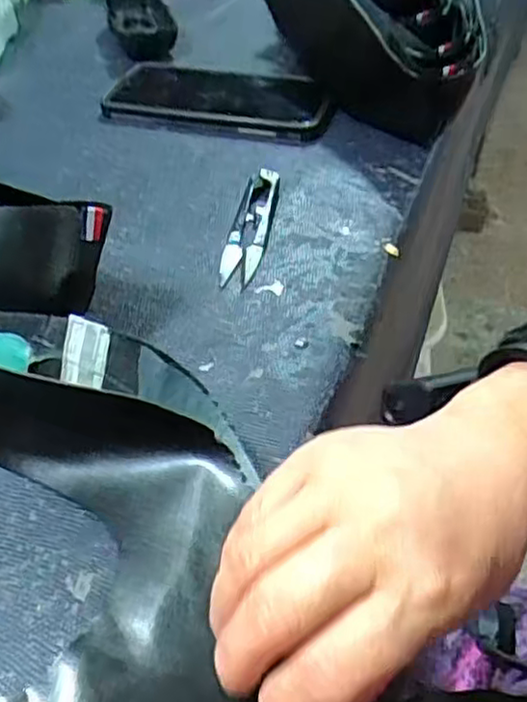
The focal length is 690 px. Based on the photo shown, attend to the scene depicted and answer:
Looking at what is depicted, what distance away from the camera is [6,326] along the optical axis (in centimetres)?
25.9

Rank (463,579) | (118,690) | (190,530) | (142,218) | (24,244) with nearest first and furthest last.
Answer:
(463,579), (118,690), (190,530), (24,244), (142,218)

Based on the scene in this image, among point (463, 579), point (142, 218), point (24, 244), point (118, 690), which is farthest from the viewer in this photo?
point (142, 218)

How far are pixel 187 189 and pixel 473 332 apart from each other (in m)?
1.058

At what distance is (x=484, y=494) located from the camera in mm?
205

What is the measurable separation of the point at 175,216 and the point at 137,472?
7.73 inches

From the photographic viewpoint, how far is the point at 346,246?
1.267 feet

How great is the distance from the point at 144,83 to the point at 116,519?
0.374 metres

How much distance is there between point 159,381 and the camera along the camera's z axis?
26.2 centimetres

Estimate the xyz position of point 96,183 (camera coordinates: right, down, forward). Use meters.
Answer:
(-0.108, -0.108, 0.442)

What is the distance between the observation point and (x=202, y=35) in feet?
2.018

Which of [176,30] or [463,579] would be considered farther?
[176,30]

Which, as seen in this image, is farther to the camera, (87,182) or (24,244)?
(87,182)

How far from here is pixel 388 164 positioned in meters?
0.444

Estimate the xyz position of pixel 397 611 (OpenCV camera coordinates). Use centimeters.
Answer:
(3.4, 6.7, 18.0)

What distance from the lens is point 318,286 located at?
0.362 meters

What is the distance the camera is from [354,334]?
13.41 inches

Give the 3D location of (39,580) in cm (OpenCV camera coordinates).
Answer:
(-8.0, 8.2, 24.9)

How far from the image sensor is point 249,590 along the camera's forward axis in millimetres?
191

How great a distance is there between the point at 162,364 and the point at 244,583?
94 millimetres

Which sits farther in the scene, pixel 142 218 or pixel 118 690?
pixel 142 218

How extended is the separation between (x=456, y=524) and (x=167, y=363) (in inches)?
4.70

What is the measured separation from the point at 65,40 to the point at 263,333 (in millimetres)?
456
